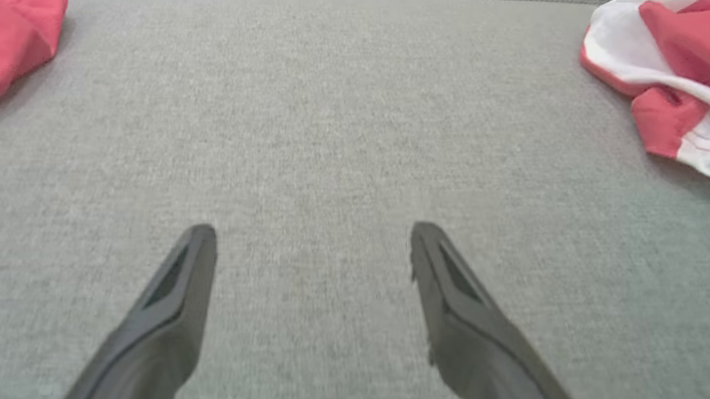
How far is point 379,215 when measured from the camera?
0.618ft

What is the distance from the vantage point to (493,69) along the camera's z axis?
0.940ft

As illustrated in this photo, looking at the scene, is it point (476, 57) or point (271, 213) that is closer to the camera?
point (271, 213)

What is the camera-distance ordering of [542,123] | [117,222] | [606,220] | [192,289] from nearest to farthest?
[192,289] < [117,222] < [606,220] < [542,123]

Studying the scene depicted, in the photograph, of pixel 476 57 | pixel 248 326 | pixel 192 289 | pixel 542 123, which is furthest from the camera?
pixel 476 57

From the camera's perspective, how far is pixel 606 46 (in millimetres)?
291

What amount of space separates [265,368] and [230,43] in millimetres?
211

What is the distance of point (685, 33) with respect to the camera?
252 mm

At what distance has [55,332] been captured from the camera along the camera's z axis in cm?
14.0

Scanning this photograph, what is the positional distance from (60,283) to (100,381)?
0.10 metres

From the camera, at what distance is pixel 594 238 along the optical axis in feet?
0.64

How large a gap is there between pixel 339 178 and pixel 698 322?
13.5 cm

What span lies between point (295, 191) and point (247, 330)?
0.206 ft

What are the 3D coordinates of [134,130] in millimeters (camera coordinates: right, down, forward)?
(-98, -31, 211)

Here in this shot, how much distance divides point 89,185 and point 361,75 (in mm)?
149

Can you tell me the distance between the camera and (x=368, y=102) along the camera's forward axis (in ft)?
0.81

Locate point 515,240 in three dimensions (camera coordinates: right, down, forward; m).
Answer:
(0.059, 0.015, 0.188)

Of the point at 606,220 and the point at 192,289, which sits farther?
the point at 606,220

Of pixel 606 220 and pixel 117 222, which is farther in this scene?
pixel 606 220

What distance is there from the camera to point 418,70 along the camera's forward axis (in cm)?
27.9

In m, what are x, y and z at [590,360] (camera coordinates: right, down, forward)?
(0.073, 0.050, 0.158)

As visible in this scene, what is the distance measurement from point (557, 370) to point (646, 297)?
1.92 inches

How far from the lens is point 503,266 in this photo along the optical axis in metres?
0.18
